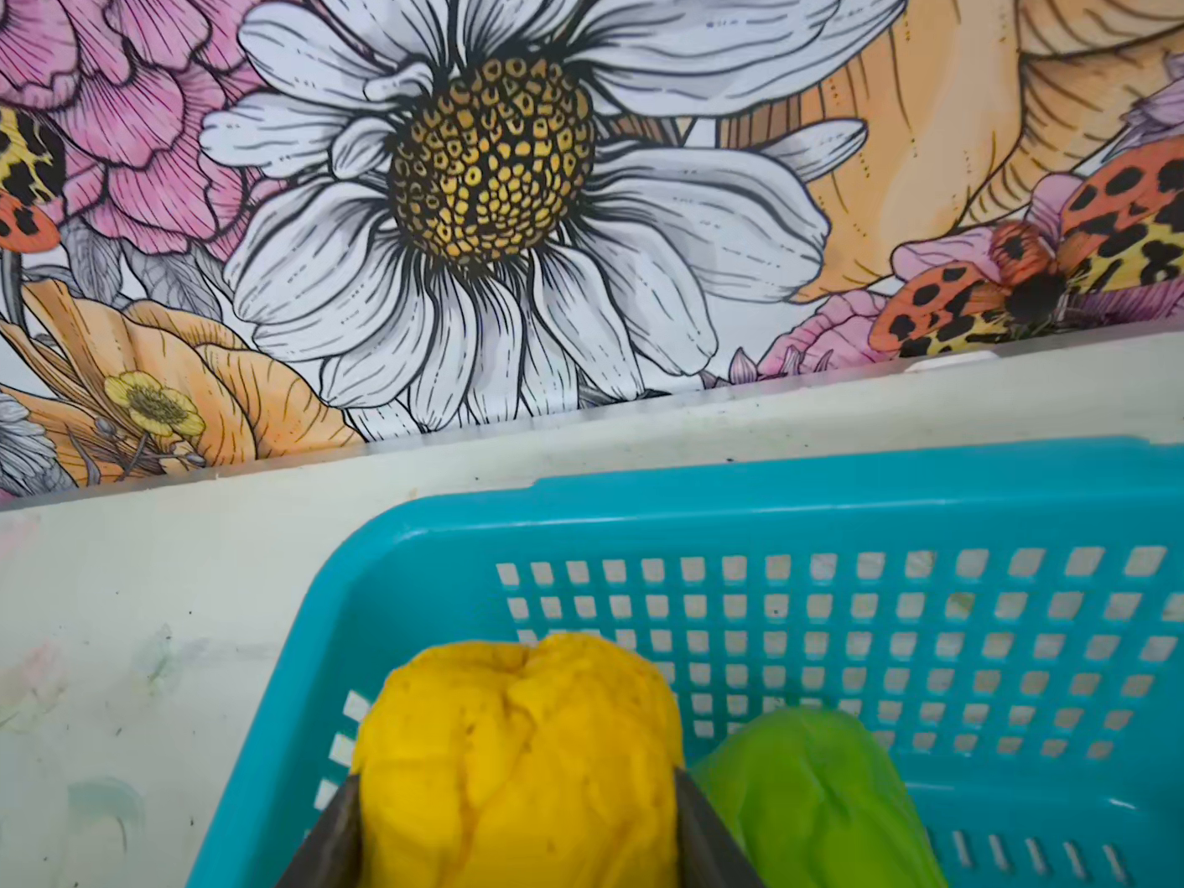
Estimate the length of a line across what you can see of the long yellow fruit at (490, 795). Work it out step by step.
Physical span ≈ 4.4 cm
Opposite edges: (360, 795), (673, 795)
Apparent span = 673 − 360 = 313 px
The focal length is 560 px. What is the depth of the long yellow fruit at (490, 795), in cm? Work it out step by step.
Distance from the camera = focal length × physical span / apparent span = 560 × 4.4 / 313 = 7.9 cm
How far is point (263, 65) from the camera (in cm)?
24.2
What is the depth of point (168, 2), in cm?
22.9
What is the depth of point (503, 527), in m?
0.159
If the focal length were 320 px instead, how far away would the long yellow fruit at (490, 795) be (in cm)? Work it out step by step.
Distance from the camera = focal length × physical span / apparent span = 320 × 4.4 / 313 = 4.5 cm
